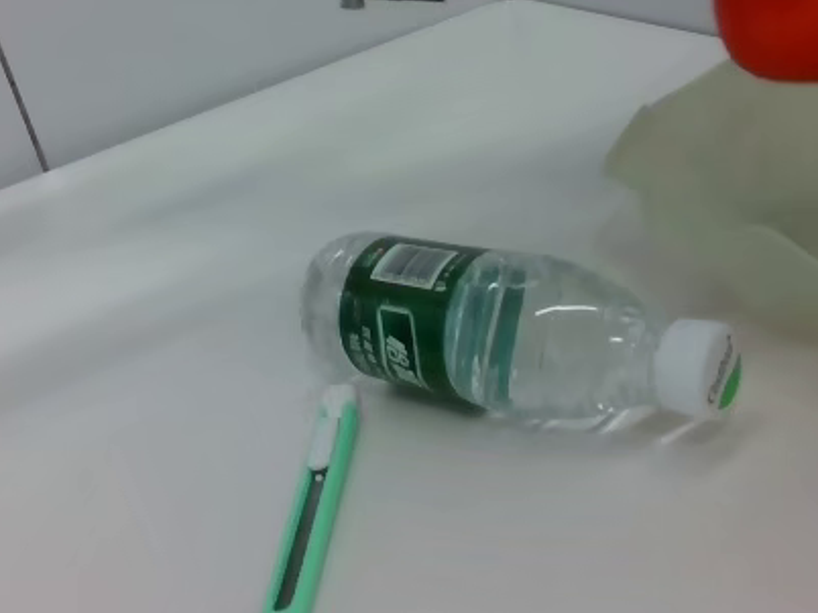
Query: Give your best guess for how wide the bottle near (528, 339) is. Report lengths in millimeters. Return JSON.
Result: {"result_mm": 60}
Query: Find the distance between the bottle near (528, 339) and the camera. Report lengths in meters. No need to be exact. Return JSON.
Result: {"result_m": 0.44}
